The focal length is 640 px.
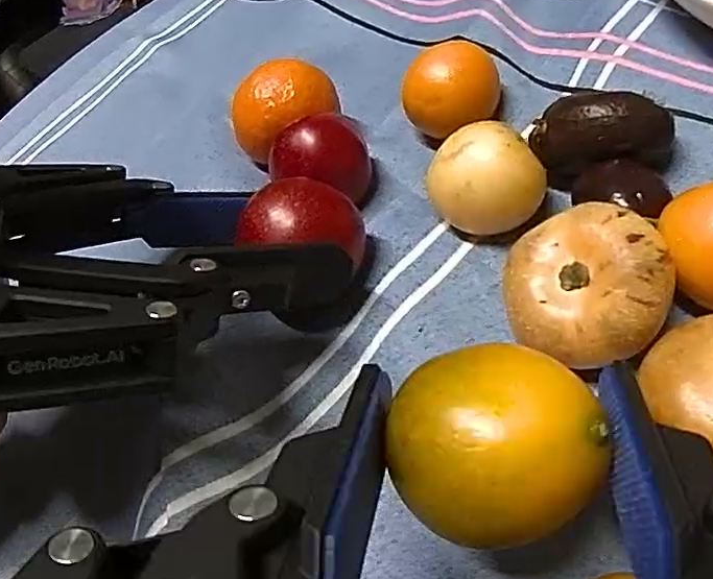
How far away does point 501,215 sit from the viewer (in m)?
0.19

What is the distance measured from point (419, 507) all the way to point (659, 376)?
0.06m

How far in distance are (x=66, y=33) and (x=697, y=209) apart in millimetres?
2243

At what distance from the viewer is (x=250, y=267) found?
0.560ft

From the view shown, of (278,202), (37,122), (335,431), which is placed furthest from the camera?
(37,122)

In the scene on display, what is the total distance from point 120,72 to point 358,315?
1.007 ft

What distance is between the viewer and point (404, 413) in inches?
4.44

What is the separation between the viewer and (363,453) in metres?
0.10

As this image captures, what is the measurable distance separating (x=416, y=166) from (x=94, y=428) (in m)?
0.15

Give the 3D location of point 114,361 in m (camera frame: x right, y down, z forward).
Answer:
(-0.052, 0.016, 0.129)

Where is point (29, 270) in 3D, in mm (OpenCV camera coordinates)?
(-79, -2, 139)

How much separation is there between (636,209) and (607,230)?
0.088 feet

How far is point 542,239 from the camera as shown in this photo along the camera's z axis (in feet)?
0.53

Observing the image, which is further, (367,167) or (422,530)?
(367,167)

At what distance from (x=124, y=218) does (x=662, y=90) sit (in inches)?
7.94

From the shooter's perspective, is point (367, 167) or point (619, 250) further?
point (367, 167)

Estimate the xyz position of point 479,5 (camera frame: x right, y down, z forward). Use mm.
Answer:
(57, -139, 290)

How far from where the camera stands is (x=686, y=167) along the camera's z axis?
0.633 feet

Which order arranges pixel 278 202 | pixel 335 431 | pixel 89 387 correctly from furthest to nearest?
pixel 278 202, pixel 89 387, pixel 335 431

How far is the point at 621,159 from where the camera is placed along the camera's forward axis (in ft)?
0.60

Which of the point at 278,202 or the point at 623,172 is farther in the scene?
the point at 278,202

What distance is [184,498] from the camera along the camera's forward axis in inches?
6.64

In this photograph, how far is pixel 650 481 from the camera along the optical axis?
0.08 m
